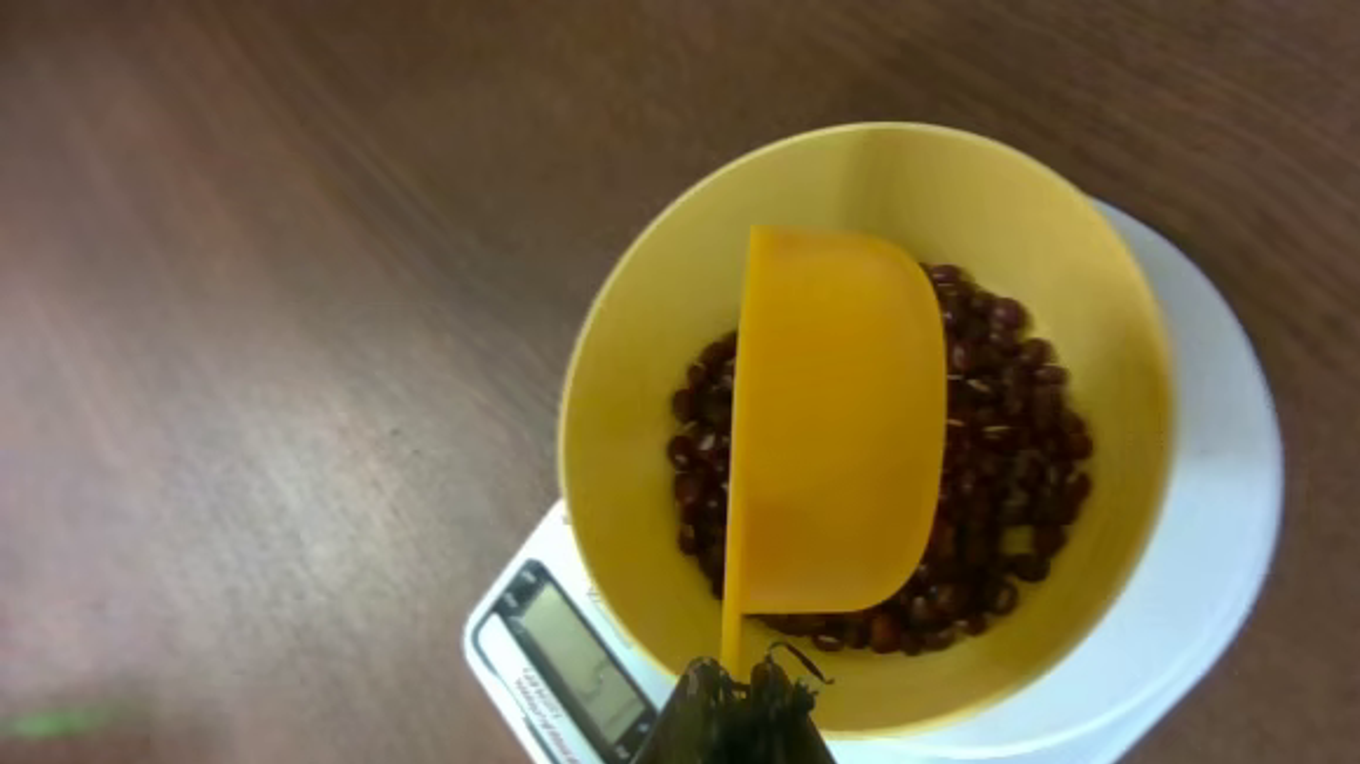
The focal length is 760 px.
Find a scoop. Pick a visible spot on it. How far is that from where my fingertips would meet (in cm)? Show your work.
Where the fingertips would meet: at (742, 700), depth ≈ 9.5 cm
Scoop: at (840, 387), depth ≈ 10.6 cm
Ahead = object depth − fingertip depth = 10.6 − 9.5 = 1.1 cm
Right of the fingertips ≈ 1.4 cm
Down from the fingertips ≈ -3.9 cm
Total distance = √(ahead² + right² + down²) = √(1.1² + 1.4² + (-3.9)²) = 4.3 cm
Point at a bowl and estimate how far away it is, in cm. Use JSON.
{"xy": [934, 188], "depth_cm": 16.1}
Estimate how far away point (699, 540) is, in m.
0.178
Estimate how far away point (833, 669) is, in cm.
16.2
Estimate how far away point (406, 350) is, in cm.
30.4
